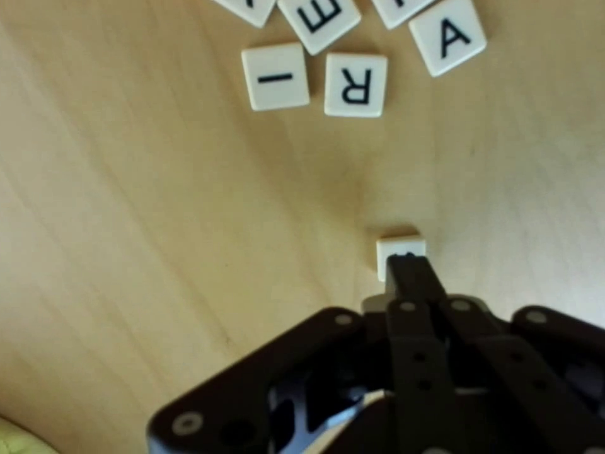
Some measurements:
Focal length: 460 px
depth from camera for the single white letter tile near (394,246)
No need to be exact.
around 177 millimeters
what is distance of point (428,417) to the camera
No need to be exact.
around 77 millimeters
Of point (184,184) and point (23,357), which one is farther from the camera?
point (23,357)
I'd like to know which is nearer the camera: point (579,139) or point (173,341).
point (579,139)
